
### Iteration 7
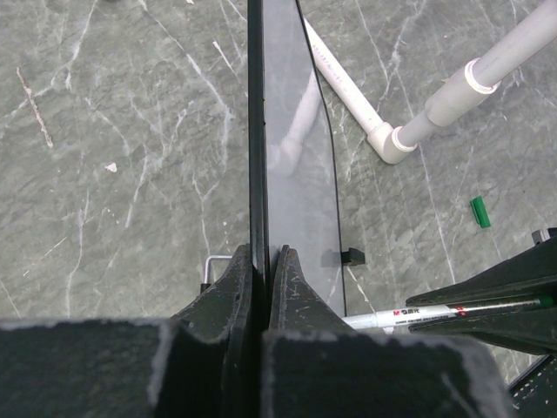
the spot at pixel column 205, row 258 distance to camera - 405 millimetres.

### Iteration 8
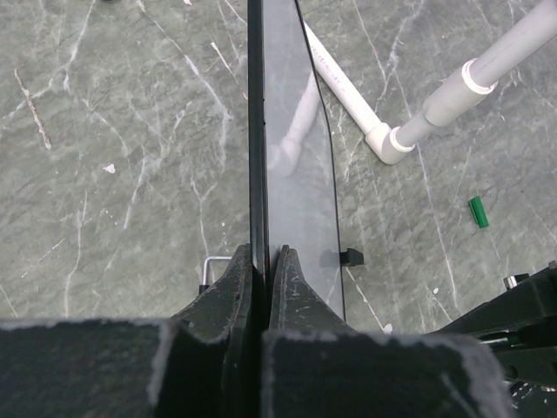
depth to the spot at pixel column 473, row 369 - 34 millimetres.
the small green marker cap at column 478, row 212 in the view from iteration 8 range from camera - 480 millimetres.
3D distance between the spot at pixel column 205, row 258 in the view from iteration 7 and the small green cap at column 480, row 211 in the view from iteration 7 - 352 millimetres.
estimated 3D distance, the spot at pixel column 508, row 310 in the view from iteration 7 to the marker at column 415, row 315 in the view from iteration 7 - 49 millimetres.
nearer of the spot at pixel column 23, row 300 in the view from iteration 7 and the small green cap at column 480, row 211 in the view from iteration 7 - The spot at pixel column 23, row 300 in the view from iteration 7.
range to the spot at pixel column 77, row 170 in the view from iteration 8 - 406 millimetres.
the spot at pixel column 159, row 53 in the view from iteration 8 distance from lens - 464 millimetres.
